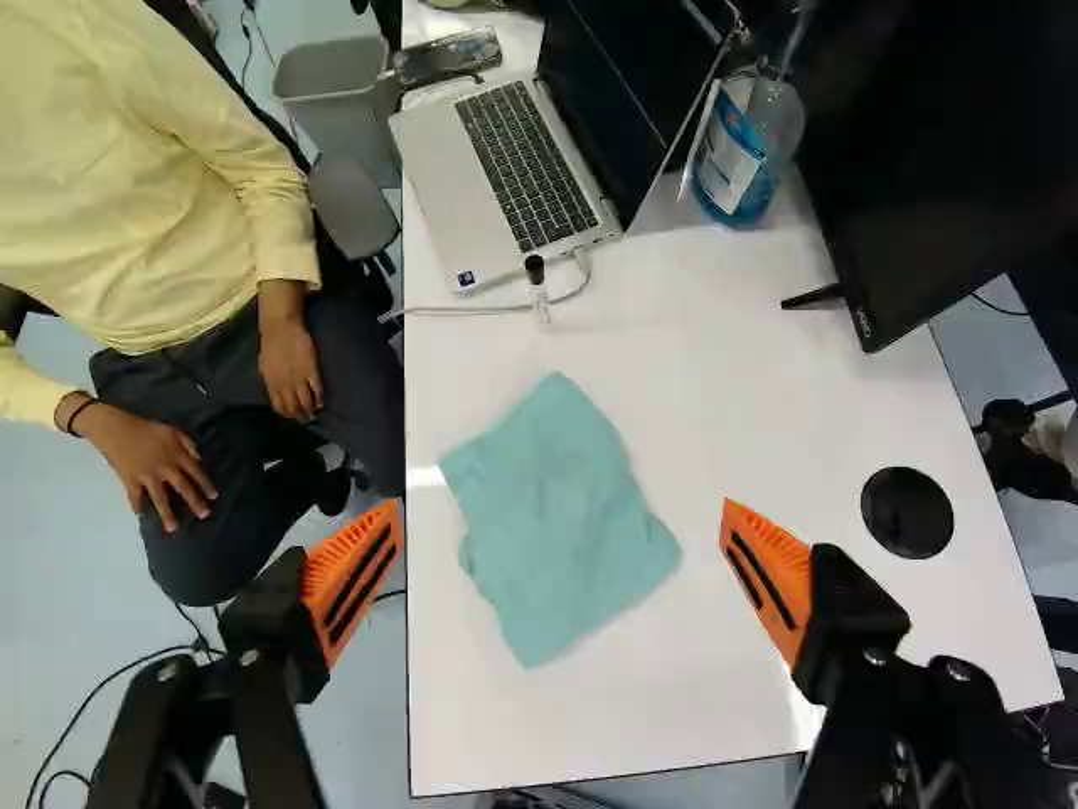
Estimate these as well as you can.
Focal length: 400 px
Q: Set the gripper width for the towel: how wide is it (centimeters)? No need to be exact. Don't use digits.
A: Nineteen centimetres
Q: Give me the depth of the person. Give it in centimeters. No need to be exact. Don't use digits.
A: Fifty-four centimetres
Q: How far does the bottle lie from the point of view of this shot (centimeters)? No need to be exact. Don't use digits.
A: Forty-three centimetres
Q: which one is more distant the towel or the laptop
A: The laptop
